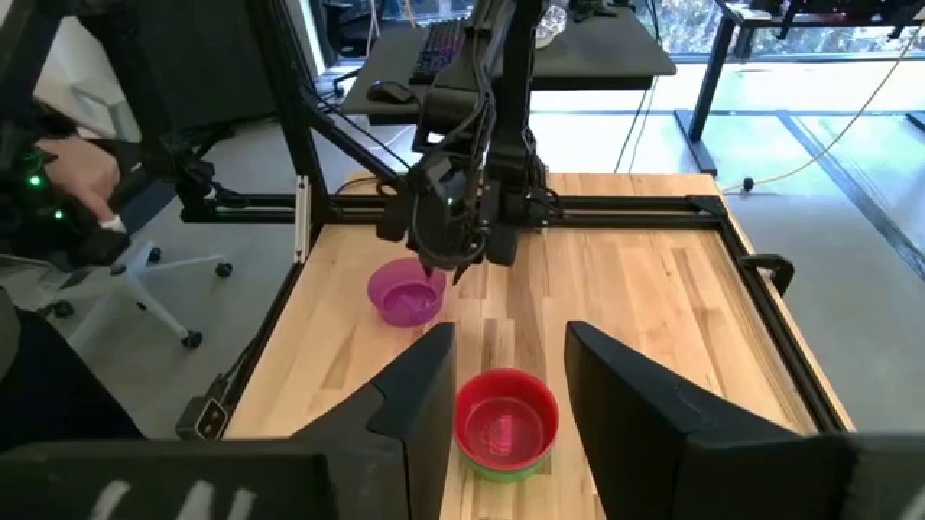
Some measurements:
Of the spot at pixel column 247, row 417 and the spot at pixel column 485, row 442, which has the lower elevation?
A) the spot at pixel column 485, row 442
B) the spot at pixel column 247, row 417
B) the spot at pixel column 247, row 417

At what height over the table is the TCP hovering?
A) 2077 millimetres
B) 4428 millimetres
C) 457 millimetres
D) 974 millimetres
C) 457 millimetres

